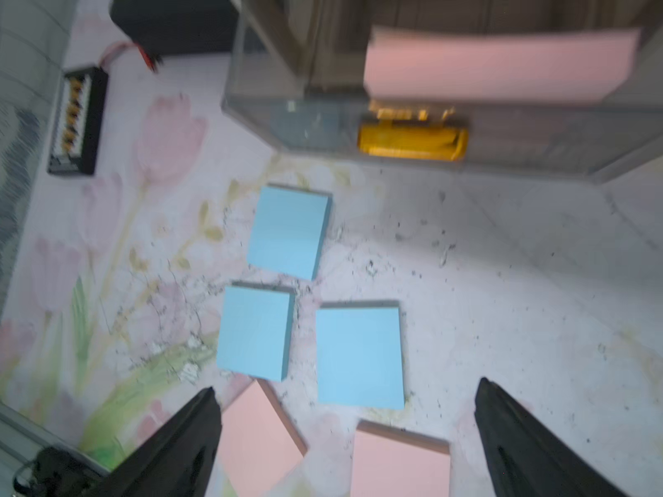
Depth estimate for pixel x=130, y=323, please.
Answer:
349 mm
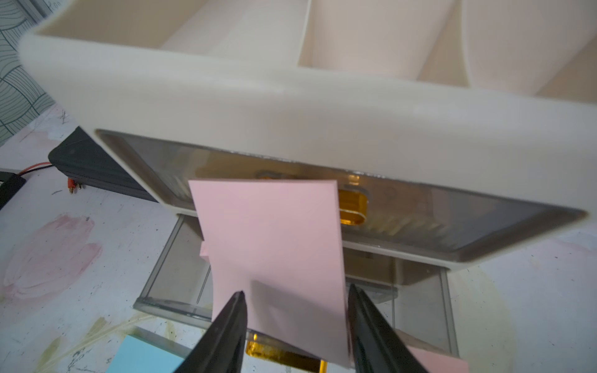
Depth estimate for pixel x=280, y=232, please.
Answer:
92 mm
